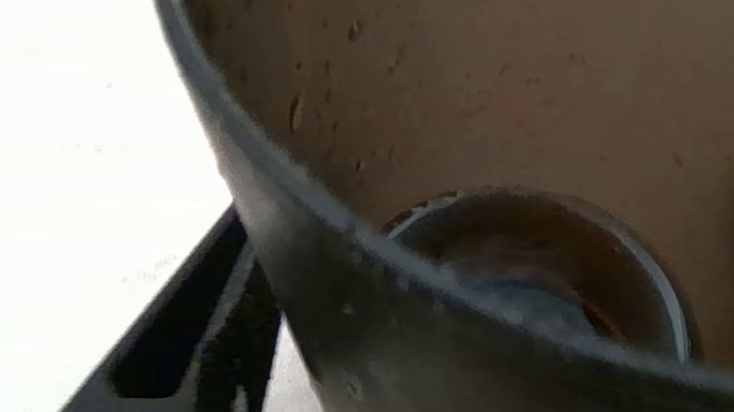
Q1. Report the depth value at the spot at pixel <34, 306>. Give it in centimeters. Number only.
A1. 15.8

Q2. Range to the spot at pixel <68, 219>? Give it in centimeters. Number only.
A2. 17.2

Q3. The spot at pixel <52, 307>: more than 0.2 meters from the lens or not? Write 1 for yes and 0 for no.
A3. 0

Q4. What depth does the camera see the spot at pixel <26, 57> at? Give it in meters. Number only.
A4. 0.206

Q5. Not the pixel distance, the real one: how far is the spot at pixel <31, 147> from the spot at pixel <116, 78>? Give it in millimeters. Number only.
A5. 29

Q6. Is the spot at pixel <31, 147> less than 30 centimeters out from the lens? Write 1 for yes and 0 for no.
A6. 1

